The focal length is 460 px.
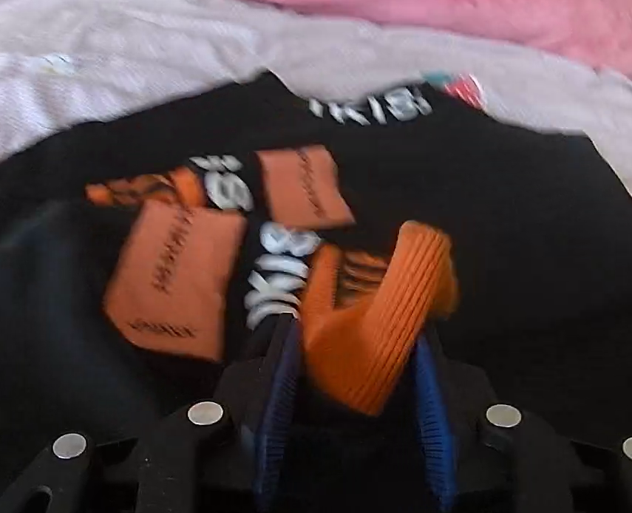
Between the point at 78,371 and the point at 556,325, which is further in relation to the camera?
the point at 556,325

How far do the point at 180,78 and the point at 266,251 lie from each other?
17.2cm

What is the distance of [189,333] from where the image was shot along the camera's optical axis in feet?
0.481

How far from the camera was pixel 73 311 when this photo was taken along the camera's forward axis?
0.139 m

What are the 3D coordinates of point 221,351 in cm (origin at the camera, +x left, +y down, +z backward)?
(3.2, 3.2, -14.7)

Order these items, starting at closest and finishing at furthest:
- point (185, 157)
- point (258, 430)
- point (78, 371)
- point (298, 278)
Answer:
1. point (258, 430)
2. point (78, 371)
3. point (298, 278)
4. point (185, 157)

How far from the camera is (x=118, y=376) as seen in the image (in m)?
0.131

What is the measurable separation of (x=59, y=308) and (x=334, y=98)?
0.235 meters

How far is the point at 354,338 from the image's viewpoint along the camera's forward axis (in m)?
0.113

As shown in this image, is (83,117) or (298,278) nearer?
(298,278)

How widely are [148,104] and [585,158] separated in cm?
31.7

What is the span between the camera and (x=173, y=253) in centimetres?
16.4

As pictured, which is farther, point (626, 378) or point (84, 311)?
point (626, 378)

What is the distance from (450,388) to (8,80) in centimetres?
30.7

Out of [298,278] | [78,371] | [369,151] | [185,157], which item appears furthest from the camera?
[369,151]

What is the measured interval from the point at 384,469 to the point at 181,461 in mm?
98

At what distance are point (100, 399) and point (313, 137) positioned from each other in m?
0.185

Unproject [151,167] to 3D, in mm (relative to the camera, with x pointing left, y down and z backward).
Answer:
(81, -42, -210)

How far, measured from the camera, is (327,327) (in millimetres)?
117

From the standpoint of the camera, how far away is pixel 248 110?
10.04 inches

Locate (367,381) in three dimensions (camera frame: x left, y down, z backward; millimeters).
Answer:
(-12, 31, -110)

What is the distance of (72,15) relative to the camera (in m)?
0.312

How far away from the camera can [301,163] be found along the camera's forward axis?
0.231 meters
